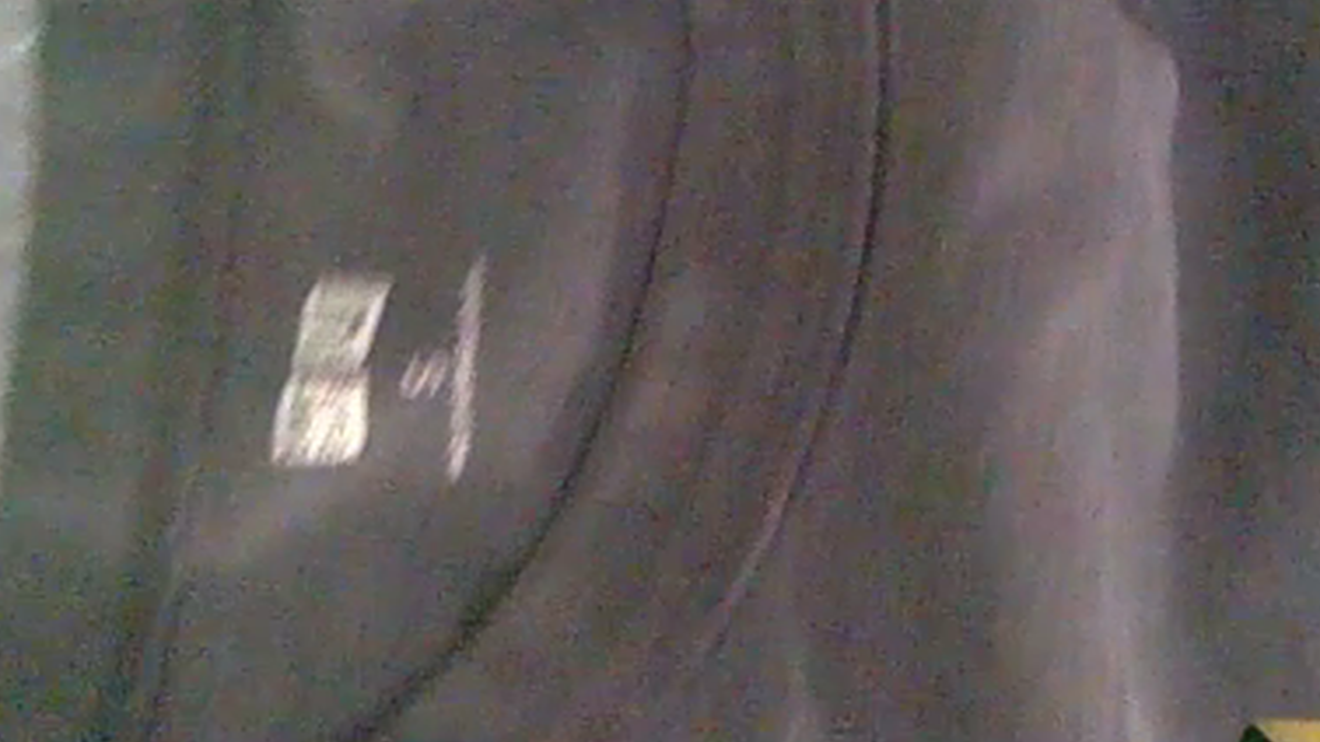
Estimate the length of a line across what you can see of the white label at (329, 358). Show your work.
True span ≈ 2.4 cm
Edge pixels: (314, 463), (343, 273)
Span in the image = sqrt((343 - 314)^2 + (463 - 273)^2) = 192 px
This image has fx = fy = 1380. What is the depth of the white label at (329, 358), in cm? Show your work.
Depth = focal length * true span / span in the image = 1380 * 2.4 / 192 = 17.2 cm
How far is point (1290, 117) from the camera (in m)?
0.17
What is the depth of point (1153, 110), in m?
0.17
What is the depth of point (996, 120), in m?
0.17
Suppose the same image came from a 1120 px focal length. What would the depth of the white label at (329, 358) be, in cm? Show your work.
Depth = focal length * true span / span in the image = 1120 * 2.4 / 192 = 14.0 cm
